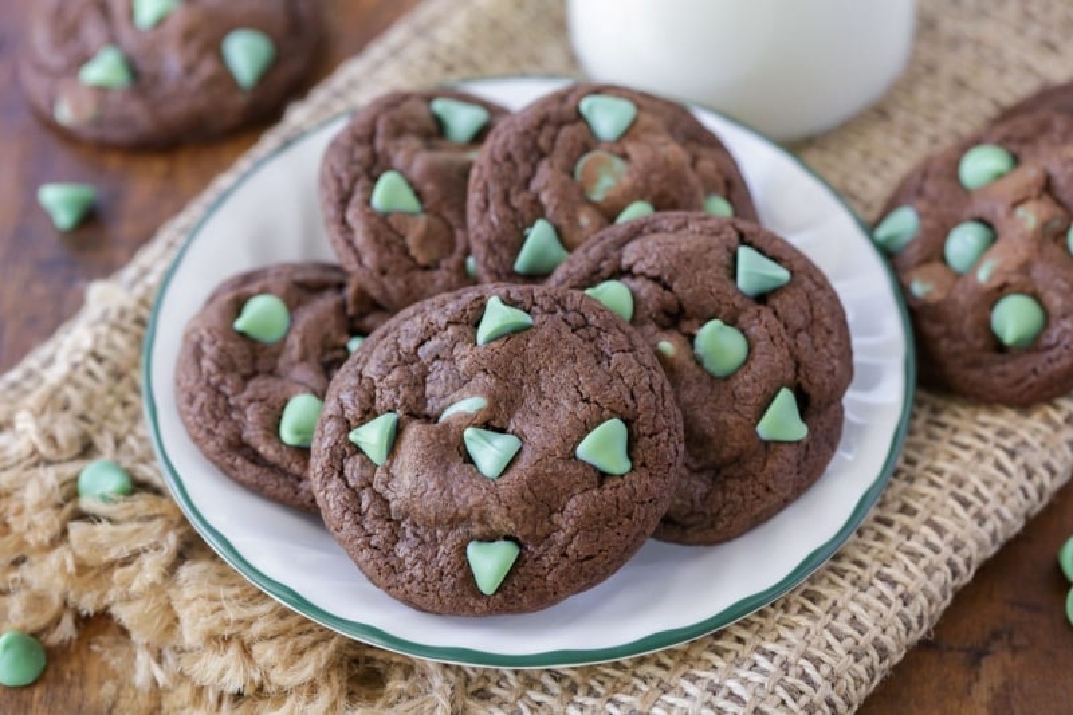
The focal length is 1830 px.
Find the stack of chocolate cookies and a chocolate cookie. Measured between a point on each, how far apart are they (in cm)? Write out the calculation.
Stack of chocolate cookies: at (526, 348), depth: about 37.1 cm
Chocolate cookie: at (495, 451), depth: about 36.2 cm
Difference in the image plane: about 2.1 cm
Depth difference = 37.1 - 36.2 = 0.9 cm
Total distance = sqrt(difference in the image plane^2 + depth difference^2) = sqrt(2.1^2 + 0.9^2) = 2.3 cm
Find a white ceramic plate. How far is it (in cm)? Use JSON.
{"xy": [653, 572], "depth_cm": 38.8}
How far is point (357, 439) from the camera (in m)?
0.37
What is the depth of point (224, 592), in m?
0.39
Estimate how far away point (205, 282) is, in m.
0.43
